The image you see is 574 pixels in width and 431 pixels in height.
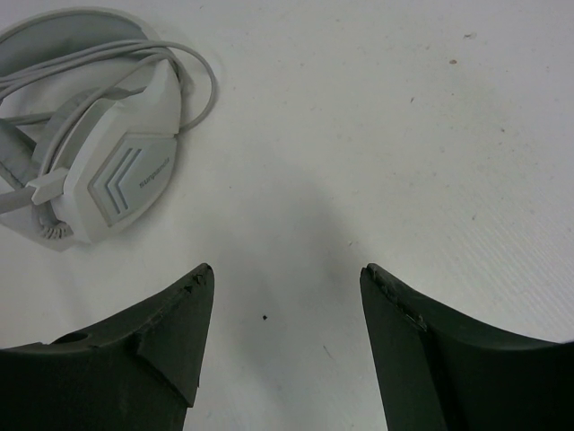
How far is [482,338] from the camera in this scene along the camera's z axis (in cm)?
7.0

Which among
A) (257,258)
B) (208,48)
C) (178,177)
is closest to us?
(257,258)

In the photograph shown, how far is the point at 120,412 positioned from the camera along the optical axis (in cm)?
6.8

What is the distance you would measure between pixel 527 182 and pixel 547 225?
34 millimetres

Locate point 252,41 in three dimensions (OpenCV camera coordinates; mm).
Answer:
(-36, -161, 321)

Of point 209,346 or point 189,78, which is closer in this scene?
point 209,346

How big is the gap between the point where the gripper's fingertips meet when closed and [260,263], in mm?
130

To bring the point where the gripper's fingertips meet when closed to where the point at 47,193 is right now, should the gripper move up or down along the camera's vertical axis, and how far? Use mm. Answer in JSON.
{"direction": "up", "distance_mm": 37}

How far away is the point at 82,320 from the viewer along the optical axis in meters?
0.292

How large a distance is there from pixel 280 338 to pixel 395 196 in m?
0.138

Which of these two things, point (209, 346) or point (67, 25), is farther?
point (67, 25)

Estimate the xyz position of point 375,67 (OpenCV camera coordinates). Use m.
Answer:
(0.071, -0.126, 0.295)

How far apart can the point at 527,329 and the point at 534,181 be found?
0.105m

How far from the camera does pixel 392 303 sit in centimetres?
10.3

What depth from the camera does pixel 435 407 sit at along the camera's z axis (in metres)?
0.075

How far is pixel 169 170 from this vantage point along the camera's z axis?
281mm

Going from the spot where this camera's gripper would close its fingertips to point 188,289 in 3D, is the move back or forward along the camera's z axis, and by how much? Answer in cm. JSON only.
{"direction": "back", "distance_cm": 3.6}

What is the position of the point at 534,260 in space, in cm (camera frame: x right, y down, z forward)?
(17.0, 3.0, 24.5)

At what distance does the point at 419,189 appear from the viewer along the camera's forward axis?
0.268 meters

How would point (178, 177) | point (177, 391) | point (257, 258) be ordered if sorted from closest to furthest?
1. point (177, 391)
2. point (257, 258)
3. point (178, 177)

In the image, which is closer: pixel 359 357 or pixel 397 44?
pixel 359 357

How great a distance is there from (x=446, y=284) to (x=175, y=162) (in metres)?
0.240

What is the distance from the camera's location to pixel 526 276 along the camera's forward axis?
0.244 meters

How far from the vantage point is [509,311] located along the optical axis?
24.1cm

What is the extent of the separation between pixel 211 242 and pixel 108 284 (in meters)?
0.095

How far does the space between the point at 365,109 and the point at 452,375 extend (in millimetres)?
254

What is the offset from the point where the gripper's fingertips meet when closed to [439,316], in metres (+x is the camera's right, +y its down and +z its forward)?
(0.039, 0.001, -0.061)
